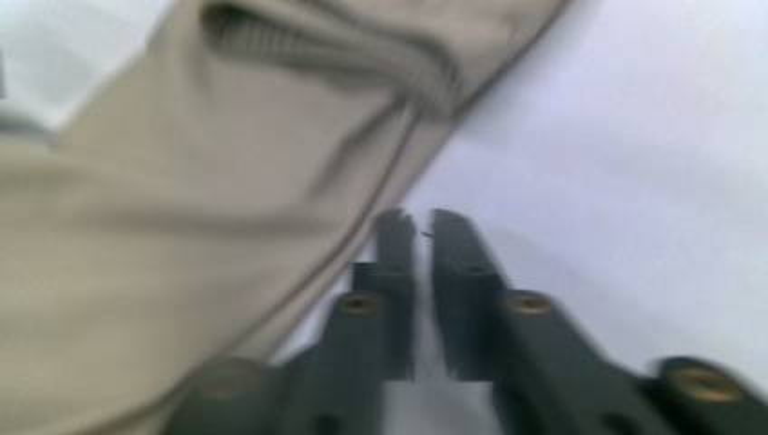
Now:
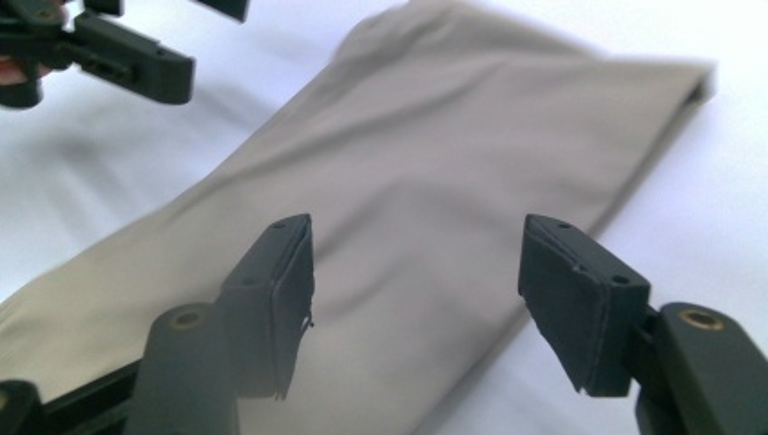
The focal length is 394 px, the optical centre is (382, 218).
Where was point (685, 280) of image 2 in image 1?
[598, 85]
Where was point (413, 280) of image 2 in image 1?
[322, 128]
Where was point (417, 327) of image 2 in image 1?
[330, 170]
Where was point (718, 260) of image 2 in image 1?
[627, 63]
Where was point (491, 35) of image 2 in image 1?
out of view
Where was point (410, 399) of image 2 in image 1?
[328, 237]
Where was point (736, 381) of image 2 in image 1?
on the gripper
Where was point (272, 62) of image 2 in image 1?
out of view
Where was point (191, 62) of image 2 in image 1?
moved
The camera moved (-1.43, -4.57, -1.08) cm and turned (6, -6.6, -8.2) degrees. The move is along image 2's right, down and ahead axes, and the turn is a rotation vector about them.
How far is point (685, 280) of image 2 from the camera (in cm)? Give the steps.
In image 1: (598, 85)
Lens distortion: small
With the camera's turn undone = (598, 85) rotated by (-6, 6.6, 8.2) degrees = (670, 158)
Parallax in y = 158 - 280 = -122 px
Pixels from centre = 158 - 218 = -60 px
Depth = (focal length · move down - pixels from centre · move ahead) / parallax = (394 · (-4.57) - (-60) · (-1.08)) / (-122) = (-1800.58 - 64.8) / (-122) = -1865.38 / (-122) = 15.3 cm
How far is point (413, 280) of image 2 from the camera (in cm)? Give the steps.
In image 1: (322, 128)
Lens distortion: small
With the camera's turn undone = (322, 128) rotated by (-6, 6.6, 8.2) degrees = (379, 167)
Parallax in y = 167 - 280 = -113 px
Pixels from centre = 167 - 218 = -51 px
Depth = (focal length · move down - pixels from centre · move ahead) / parallax = (394 · (-4.57) - (-51) · (-1.08)) / (-113) = (-1800.58 - 55.08) / (-113) = -1855.66 / (-113) = 16.4 cm
